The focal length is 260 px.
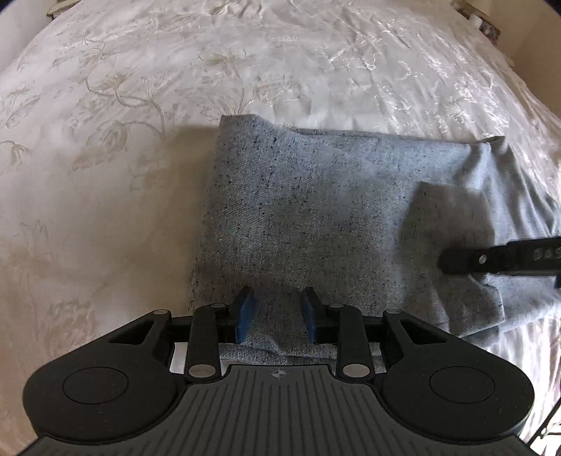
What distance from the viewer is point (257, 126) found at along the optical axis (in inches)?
6.56

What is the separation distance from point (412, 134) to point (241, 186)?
199mm

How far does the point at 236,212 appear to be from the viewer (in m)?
0.153

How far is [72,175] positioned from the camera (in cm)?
16.7

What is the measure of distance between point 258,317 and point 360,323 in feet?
0.217

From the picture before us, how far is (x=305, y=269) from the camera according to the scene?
154 millimetres

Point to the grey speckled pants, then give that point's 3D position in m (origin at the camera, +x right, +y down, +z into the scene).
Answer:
[315,210], at (0.023, -0.020, 0.164)

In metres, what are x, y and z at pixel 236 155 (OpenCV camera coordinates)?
(-0.026, -0.055, 0.160)

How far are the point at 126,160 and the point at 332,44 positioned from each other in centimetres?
31.3

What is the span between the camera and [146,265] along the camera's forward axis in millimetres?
151

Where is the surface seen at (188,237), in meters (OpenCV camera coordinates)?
(-0.057, -0.003, 0.161)

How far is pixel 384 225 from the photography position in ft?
0.566

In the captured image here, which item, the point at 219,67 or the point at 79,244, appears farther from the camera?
the point at 219,67

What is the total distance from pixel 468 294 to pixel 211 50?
14.02 inches

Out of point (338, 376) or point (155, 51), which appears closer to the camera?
point (338, 376)

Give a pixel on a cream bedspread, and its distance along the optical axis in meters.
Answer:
(147,105), 0.204 meters

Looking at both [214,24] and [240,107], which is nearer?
[240,107]

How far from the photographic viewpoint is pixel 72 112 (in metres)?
0.193

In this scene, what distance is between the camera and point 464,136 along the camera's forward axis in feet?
0.850
